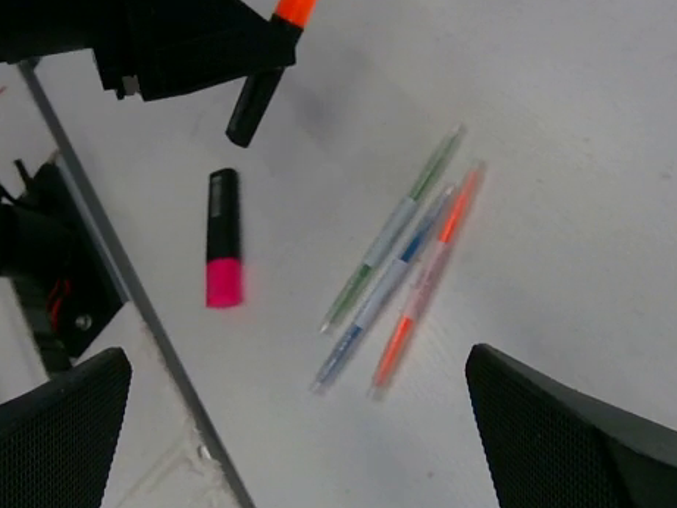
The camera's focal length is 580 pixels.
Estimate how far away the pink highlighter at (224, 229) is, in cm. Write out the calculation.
Real size ≈ 10.3 cm
Opposite edges: (224, 169), (224, 307)
Size in pixels = 307 - 169 = 138 px
Depth = focal length · real size / size in pixels = 580 · 10.3 / 138 = 43.3 cm
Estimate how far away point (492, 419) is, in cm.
13.0
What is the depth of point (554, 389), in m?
0.108
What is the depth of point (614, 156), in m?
0.294
